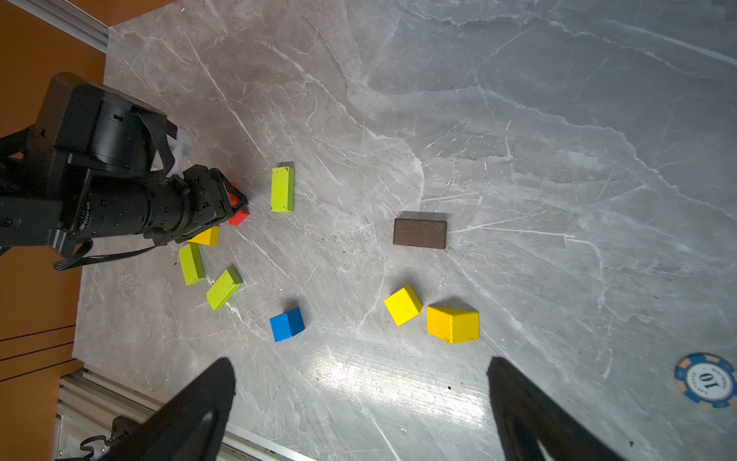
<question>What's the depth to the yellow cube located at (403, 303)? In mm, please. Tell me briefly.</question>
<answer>Maybe 286 mm.</answer>
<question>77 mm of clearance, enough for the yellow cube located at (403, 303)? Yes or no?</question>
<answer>yes</answer>
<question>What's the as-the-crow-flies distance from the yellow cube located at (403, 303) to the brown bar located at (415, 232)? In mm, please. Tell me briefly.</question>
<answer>roughly 76 mm</answer>
